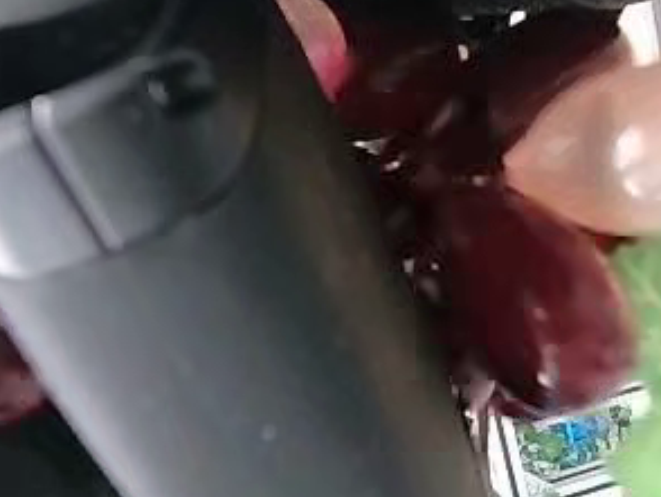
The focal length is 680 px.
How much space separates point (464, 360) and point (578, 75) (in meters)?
0.039

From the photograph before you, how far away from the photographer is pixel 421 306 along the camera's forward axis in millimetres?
81

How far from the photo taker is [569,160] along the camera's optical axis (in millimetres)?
80

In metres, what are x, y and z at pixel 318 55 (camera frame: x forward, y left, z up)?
(0.082, 0.002, 0.024)

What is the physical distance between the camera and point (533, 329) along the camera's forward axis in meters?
0.080

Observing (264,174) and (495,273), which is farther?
(495,273)

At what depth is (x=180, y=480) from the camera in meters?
0.068

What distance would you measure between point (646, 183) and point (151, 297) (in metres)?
0.056

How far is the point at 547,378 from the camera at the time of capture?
79 millimetres

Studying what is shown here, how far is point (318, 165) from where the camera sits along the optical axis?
0.208 ft

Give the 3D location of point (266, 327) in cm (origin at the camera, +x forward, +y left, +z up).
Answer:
(6.2, 0.6, -0.7)

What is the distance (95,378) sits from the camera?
63mm

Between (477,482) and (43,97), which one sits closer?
(43,97)

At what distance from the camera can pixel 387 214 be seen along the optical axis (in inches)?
3.37

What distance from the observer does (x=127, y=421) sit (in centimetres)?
6.5

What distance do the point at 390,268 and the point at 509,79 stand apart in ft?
0.102

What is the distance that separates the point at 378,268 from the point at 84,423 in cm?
3.2

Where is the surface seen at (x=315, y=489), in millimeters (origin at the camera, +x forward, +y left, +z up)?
(72, 2, -25)

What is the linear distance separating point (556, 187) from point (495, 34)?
0.021 meters

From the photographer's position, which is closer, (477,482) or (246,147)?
(246,147)
